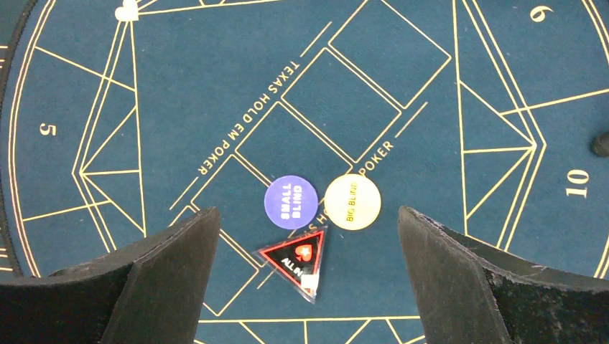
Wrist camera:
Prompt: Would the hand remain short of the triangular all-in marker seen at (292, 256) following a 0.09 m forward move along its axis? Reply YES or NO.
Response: NO

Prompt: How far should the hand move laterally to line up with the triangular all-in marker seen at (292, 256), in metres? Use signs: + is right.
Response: -0.013

